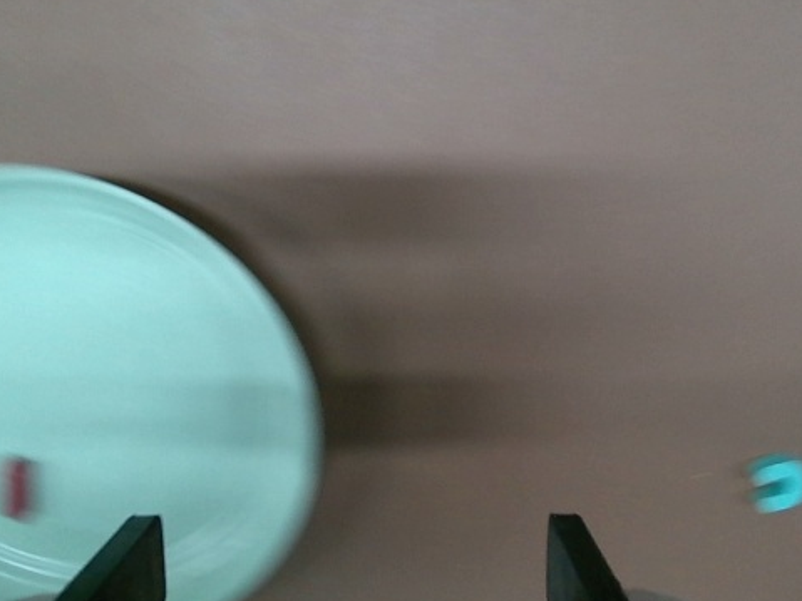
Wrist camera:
If I want the fingers aimed exactly at the green plate at column 77, row 325, how do I shift them without going forward, in cm? Positive means right and down.
-11.7, -3.7
remaining TCP advance to the green plate at column 77, row 325, in cm?
9.5
